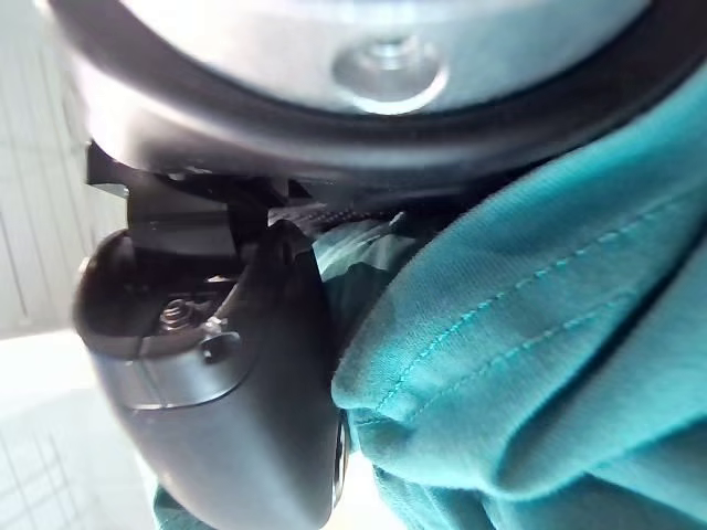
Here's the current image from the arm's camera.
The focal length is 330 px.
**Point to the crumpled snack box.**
The camera can't see the crumpled snack box from here.

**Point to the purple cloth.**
I don't see any purple cloth in this image.

